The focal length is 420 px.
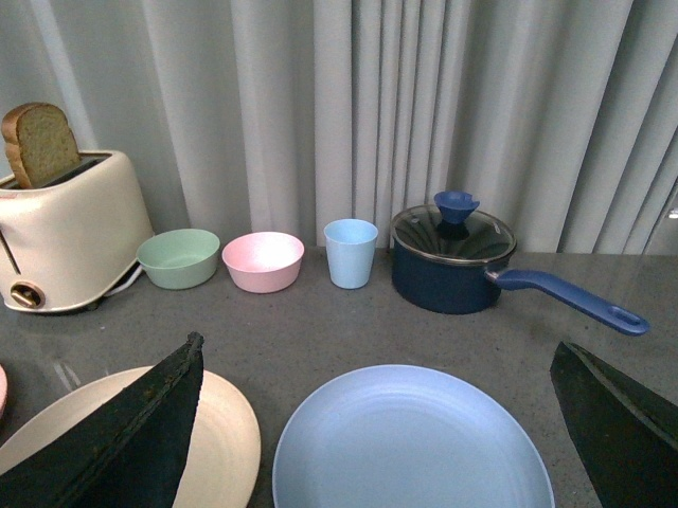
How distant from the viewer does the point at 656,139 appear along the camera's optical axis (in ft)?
1.926

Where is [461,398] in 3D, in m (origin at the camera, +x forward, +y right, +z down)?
(0.417, 0.121, 0.138)

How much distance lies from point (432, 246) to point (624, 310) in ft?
0.718

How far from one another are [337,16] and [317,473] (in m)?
0.511

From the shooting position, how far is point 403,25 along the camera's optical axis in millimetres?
528

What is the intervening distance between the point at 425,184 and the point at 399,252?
0.466 ft

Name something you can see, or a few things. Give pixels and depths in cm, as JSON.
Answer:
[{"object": "cream-beige plate", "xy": [217, 446], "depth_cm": 37.6}, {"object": "long handle", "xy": [572, 302], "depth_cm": 44.3}, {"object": "light blue plate", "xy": [413, 446], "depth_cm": 38.5}]

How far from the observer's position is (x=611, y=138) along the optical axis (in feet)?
1.954

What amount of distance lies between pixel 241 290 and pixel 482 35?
0.481m

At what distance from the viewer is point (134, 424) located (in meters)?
0.072

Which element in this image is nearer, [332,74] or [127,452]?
[127,452]

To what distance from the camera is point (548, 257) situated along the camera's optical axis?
0.697 metres

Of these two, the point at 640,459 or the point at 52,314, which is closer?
the point at 640,459

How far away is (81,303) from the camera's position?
0.540 m

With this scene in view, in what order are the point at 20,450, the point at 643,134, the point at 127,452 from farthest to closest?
the point at 643,134 → the point at 20,450 → the point at 127,452

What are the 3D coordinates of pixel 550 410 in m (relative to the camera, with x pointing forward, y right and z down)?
(0.431, 0.217, 0.156)

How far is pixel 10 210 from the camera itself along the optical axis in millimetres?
462

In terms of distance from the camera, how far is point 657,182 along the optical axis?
632 millimetres
